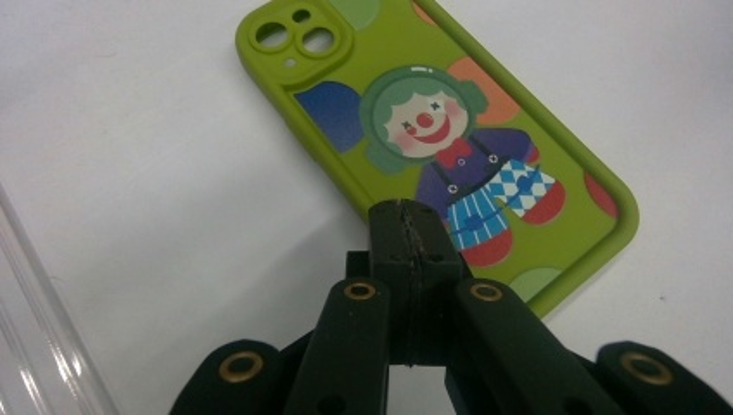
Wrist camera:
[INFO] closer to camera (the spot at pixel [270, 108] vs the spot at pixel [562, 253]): spot at pixel [562, 253]
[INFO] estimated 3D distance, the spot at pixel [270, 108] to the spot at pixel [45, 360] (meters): 0.116
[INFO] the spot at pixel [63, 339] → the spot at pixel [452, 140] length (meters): 0.148
